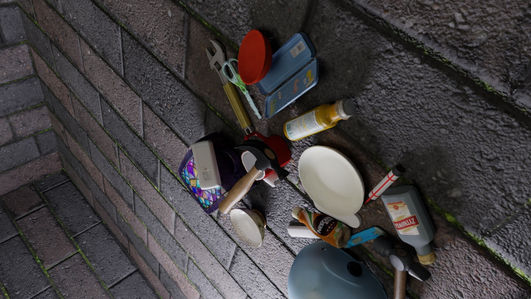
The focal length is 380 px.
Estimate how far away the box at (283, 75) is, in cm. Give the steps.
Opposite edges: (303, 32), (266, 118)
True size ≈ 20.8 cm
Apparent size = √((303 - 266)² + (118 - 32)²) = 94 px
Distance from the camera = focal length · true size / apparent size = 380 · 20.8 / 94 = 84.1 cm
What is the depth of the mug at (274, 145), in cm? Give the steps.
Opposite edges: (250, 133), (272, 173)
True size ≈ 11.7 cm
Apparent size = √((272 - 250)² + (173 - 133)²) = 46 px
Distance from the camera = focal length · true size / apparent size = 380 · 11.7 / 46 = 96.7 cm
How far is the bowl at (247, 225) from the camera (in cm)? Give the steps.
Opposite edges: (250, 209), (250, 247)
True size ≈ 12.2 cm
Apparent size = 247 - 209 = 38 px
Distance from the camera = focal length · true size / apparent size = 380 · 12.2 / 38 = 122.0 cm
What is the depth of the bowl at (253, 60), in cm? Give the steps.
Opposite edges: (254, 29), (254, 83)
True size ≈ 12.3 cm
Apparent size = 83 - 29 = 54 px
Distance from the camera = focal length · true size / apparent size = 380 · 12.3 / 54 = 86.6 cm
